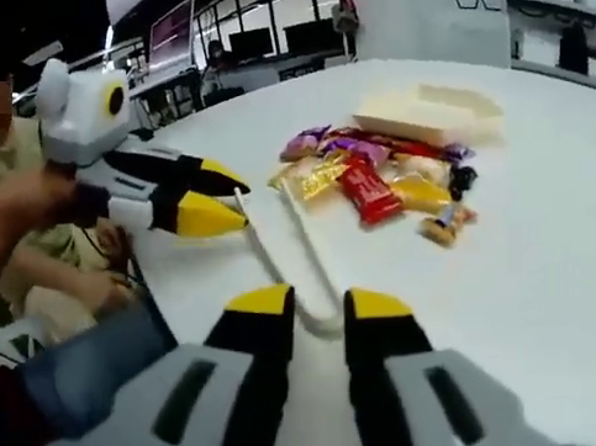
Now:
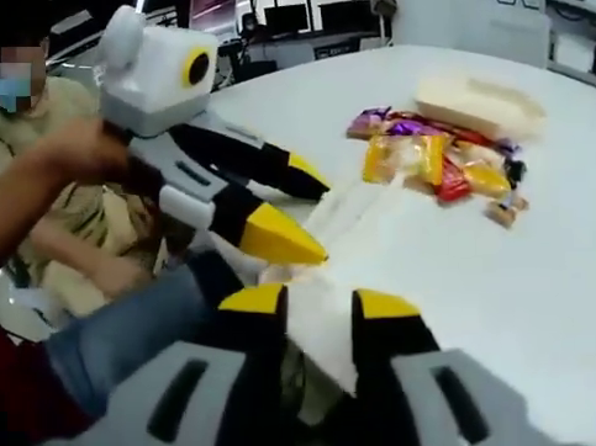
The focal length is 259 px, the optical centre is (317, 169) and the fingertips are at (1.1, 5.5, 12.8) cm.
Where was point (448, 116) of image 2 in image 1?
[387, 127]
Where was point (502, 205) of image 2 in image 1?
[440, 221]
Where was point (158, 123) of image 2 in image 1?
[92, 153]
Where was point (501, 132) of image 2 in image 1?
[447, 138]
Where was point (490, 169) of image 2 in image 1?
[427, 182]
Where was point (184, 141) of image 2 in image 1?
[117, 162]
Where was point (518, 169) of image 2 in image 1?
[466, 176]
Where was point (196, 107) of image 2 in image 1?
[120, 136]
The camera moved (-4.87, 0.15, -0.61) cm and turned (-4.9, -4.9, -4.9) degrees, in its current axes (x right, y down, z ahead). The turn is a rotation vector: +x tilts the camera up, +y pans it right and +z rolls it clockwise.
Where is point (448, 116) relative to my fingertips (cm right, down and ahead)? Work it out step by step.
In image 1: (387, 127)
Lens distortion: too large to triangulate
Depth ≈ 27.0 cm
Right of the camera ≈ 15.3 cm
Down from the camera ≈ -6.3 cm
Offset = (right, down, depth) - fingertips = (15.3, -6.3, 27.0) - (1.1, 5.5, 12.8) = (14.2, -11.8, 14.2) cm
Between the fingers? no
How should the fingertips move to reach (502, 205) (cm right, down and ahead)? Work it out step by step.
In image 1: (440, 221)
Lens distortion: too large to triangulate
Depth ≈ 16.0 cm
Right of the camera ≈ 14.2 cm
Down from the camera ≈ 2.7 cm
Offset = (right, down, depth) - fingertips = (14.2, 2.7, 16.0) - (1.1, 5.5, 12.8) = (13.1, -2.8, 3.2) cm
Between the fingers? no
